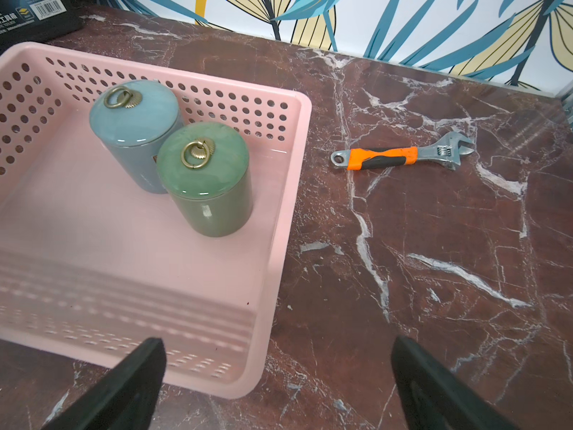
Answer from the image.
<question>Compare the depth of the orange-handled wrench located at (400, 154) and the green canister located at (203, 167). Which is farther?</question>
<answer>orange-handled wrench</answer>
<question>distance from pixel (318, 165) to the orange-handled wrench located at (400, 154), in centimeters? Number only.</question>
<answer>10.9</answer>
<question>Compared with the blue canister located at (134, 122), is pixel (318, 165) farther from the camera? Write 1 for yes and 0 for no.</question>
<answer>1</answer>
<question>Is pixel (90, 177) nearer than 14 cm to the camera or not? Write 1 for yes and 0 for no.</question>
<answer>0</answer>
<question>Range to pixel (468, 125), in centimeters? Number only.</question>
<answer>37.5</answer>
